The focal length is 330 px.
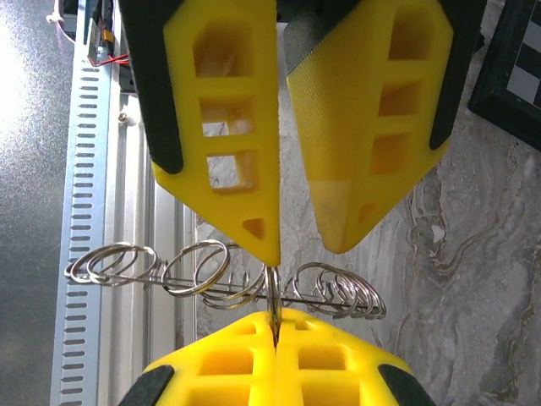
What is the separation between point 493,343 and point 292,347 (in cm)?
43.4

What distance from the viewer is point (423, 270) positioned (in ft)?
1.283

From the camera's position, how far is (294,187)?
1.248ft

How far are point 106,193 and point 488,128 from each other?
0.489 meters

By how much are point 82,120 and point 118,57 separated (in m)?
0.078

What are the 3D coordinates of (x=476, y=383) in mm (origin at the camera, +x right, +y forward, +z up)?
(236, 377, -208)

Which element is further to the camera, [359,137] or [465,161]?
[465,161]

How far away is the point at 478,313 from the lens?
15.50 inches

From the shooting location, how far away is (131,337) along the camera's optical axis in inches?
12.63

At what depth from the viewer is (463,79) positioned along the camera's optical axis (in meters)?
0.074

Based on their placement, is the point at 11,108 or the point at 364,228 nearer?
the point at 364,228

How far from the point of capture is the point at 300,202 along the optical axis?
1.241ft

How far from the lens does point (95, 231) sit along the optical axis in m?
0.334

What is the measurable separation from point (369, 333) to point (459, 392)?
126 mm

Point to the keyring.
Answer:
[221,292]

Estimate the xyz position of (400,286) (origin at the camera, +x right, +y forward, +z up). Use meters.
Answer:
(0.149, 0.382, -0.096)

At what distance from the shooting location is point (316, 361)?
0.238 ft
